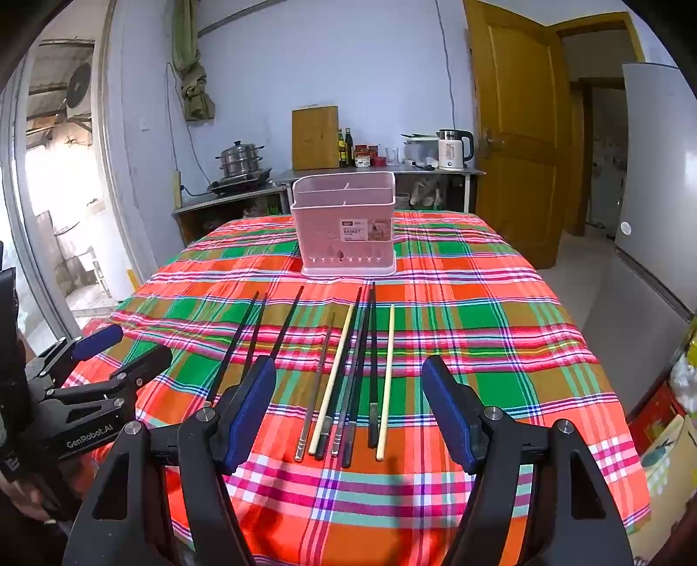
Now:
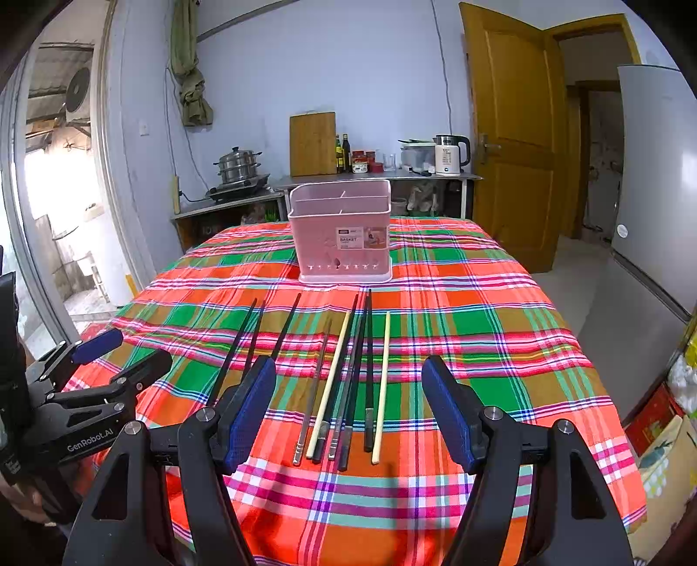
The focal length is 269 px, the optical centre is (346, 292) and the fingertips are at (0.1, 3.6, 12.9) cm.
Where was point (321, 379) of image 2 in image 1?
[324, 373]
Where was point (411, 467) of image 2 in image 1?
[416, 464]
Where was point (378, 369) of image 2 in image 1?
[382, 363]
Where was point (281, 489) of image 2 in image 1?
[283, 486]
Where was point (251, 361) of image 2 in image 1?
[252, 355]
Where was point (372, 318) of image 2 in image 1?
[376, 311]
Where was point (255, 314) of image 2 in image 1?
[256, 306]
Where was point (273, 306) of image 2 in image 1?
[275, 299]
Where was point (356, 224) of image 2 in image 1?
[360, 216]
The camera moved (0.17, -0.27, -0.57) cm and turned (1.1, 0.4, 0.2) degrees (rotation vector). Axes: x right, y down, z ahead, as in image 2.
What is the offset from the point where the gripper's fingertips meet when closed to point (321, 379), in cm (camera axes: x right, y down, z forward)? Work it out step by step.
Match in image 1: (324, 373)
Lens distortion: small
Without the rotation = (324, 373) rotated by (-1.1, -0.4, -0.2) degrees = (322, 379)
Parallax in x = 322 - 321 = 1 px, too small to triangulate
Estimated depth: about 25.2 cm
Right of the camera: about -2.4 cm
Down from the camera: about 8.5 cm
Offset = (right, down, depth) - fingertips = (-2.4, 8.5, 25.2) - (0.1, 3.6, 12.9) = (-2.5, 4.9, 12.3) cm
If I closed now, would that point be between the fingertips? no
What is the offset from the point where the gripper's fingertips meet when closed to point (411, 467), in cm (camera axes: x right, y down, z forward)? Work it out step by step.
Match in image 1: (416, 464)
Lens distortion: too large to triangulate
Estimated depth: about 16.3 cm
Right of the camera: about 4.8 cm
Down from the camera: about 12.9 cm
Offset = (right, down, depth) - fingertips = (4.8, 12.9, 16.3) - (0.1, 3.6, 12.9) = (4.7, 9.3, 3.4) cm
If I closed now, would that point be between the fingertips? no
